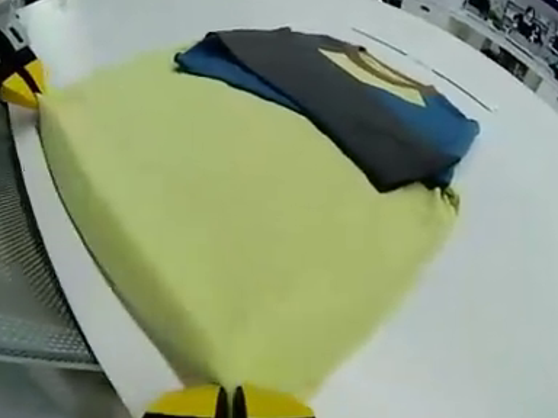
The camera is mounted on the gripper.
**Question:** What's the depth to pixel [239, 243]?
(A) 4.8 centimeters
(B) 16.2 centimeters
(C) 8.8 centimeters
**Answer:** B

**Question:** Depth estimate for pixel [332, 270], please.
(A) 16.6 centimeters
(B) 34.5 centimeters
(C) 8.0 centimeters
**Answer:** A

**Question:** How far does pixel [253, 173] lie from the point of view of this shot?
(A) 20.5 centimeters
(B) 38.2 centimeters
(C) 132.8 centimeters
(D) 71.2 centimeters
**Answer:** A

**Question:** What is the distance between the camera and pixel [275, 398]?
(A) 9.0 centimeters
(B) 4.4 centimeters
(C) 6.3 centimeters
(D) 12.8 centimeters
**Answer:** A

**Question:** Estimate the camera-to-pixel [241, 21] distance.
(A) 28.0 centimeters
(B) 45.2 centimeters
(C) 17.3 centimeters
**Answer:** B

